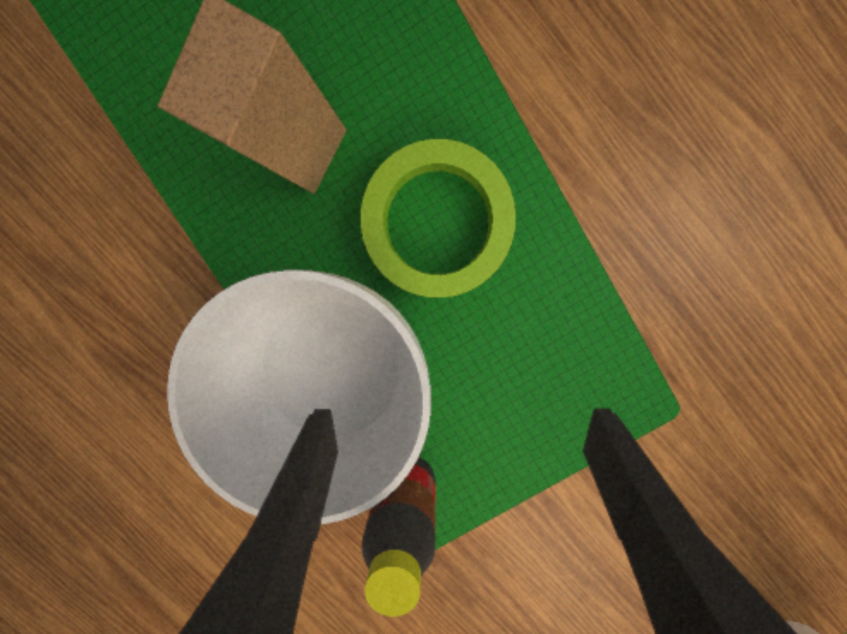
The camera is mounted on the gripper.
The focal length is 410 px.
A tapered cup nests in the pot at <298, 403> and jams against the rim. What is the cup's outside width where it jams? 14.9 cm
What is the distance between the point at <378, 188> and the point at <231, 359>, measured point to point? 16.2 cm
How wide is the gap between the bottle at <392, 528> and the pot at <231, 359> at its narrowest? 0.8 cm
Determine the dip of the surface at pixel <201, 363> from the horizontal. 84 deg
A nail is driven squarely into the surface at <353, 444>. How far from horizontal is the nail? 32 deg
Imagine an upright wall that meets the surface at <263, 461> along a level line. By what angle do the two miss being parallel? 14 deg
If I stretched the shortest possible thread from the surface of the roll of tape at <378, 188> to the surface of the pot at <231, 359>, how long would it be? 1.4 cm
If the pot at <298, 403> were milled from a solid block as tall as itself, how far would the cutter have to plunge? 7.6 cm
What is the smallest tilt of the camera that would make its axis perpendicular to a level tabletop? 8 deg
